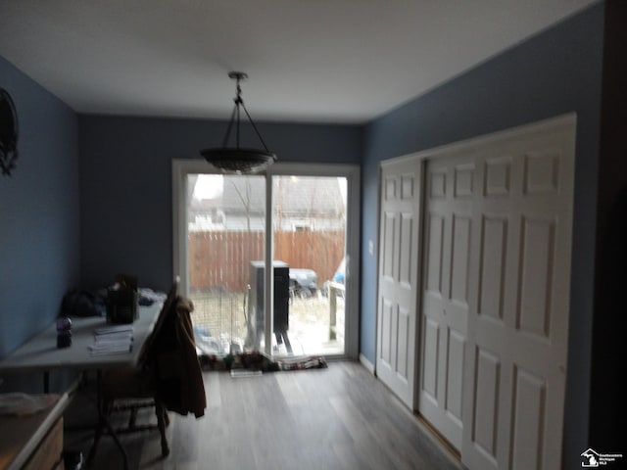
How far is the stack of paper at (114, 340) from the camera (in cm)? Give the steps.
Edges: (88, 346), (133, 344)
Real size: about 29.5 cm
Size in the image = sqrt((133 - 88)^2 + (346 - 344)^2) = 45 px
Focal length: about 460 px
Depth = focal length * real size / size in the image = 460 * 29.5 / 45 = 301.6 cm
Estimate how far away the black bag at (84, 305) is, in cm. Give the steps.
Edges: (60, 304), (104, 305)
Real size: about 35.4 cm
Size in the image = sqrt((104 - 60)^2 + (305 - 304)^2) = 44 px
Depth = focal length * real size / size in the image = 460 * 35.4 / 44 = 370.1 cm
